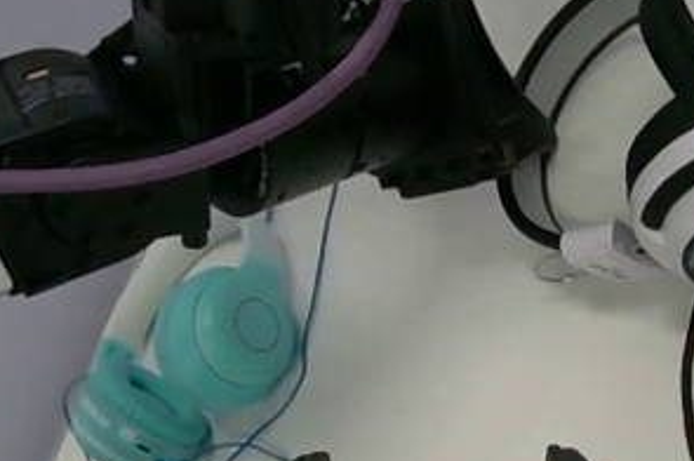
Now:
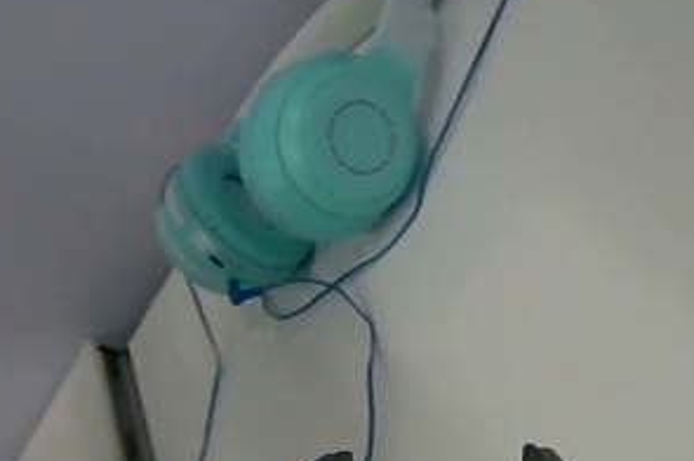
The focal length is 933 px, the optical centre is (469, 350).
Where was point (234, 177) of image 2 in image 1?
[136, 384]
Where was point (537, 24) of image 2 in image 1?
[366, 222]
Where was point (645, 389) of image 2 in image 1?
[535, 433]
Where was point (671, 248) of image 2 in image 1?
[522, 343]
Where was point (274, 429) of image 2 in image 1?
out of view
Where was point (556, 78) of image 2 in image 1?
[395, 255]
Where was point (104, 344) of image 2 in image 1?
out of view
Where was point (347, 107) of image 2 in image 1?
[242, 303]
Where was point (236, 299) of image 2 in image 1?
out of view
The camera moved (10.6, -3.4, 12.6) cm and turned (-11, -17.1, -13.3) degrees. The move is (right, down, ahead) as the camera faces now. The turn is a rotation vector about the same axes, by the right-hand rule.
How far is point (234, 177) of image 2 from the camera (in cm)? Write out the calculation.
In image 1: (136, 384)
Lens distortion: small
Corrected for the turn = (136, 384) rotated by (11, 17.1, 13.3) degrees = (444, 164)
Parallax in x = 444 - 234 = 210 px
Pixels from centre = 444 - 469 = -25 px
Depth = (focal length * move right - pixels from centre * move ahead) / parallax = (933 * 10.6 - (-25) * 12.6) / 210 = (9889.8 - (-315)) / 210 = 10204.8 / 210 = 48.6 cm
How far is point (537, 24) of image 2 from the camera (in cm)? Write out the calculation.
In image 1: (366, 222)
Lens distortion: small
Corrected for the turn = (366, 222) rotated by (11, 17.1, 13.3) degrees = (704, 40)
Parallax in x = 704 - 537 = 167 px
Pixels from centre = 704 - 469 = 235 px
Depth = (focal length * move right - pixels from centre * move ahead) / parallax = (933 * 10.6 - 235 * 12.6) / 167 = (9889.8 - 2961) / 167 = 6928.8 / 167 = 41.5 cm
